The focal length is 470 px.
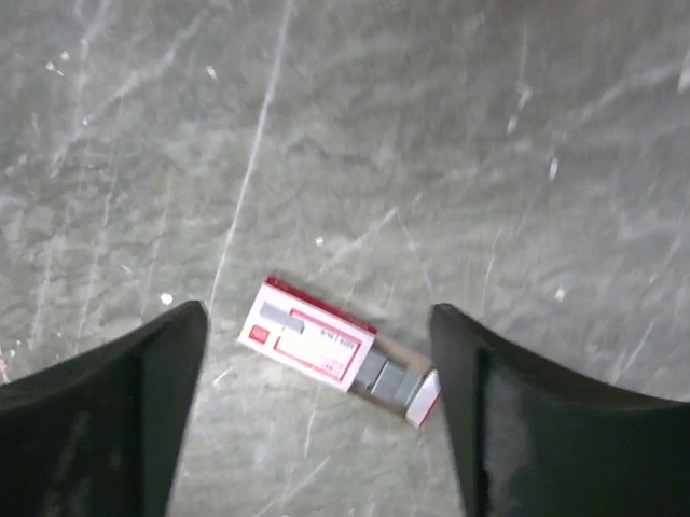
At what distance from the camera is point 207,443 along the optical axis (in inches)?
11.34

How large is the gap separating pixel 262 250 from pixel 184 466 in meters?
0.150

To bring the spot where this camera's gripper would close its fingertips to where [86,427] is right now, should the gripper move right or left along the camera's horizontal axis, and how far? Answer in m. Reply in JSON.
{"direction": "left", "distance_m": 0.032}

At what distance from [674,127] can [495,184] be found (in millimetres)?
92

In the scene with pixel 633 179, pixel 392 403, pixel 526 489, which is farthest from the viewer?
pixel 392 403

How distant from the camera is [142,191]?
10.38 inches

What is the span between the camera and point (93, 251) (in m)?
0.272

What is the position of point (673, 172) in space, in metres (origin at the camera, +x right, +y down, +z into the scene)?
(0.168, -0.044, 0.240)

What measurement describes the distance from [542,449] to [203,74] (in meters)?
0.247

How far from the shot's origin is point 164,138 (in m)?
0.258

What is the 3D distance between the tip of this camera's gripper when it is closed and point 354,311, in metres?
0.119

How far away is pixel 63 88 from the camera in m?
0.257

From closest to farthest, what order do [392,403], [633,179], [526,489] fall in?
[526,489], [633,179], [392,403]

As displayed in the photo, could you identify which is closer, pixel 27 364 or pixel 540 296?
pixel 540 296

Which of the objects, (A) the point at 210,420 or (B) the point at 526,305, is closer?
(B) the point at 526,305

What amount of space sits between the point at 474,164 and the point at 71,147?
226 mm

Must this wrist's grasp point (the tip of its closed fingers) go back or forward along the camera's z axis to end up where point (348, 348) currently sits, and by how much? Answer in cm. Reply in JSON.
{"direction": "forward", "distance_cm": 10.8}

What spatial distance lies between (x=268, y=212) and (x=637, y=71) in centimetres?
20.2

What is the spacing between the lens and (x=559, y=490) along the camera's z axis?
0.208ft

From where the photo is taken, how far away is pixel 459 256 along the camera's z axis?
0.840 ft

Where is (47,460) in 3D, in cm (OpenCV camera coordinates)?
(-4.1, 2.8, 6.3)

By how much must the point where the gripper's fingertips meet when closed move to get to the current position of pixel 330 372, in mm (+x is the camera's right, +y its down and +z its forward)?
(1, 45, 111)

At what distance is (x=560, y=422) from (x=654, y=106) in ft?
0.781

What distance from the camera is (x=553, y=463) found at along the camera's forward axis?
2.44 inches

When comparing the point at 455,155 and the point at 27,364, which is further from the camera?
the point at 27,364

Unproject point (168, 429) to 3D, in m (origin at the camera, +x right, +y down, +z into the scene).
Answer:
(-0.042, 0.040, 0.109)

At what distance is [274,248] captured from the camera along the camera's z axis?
26.3cm
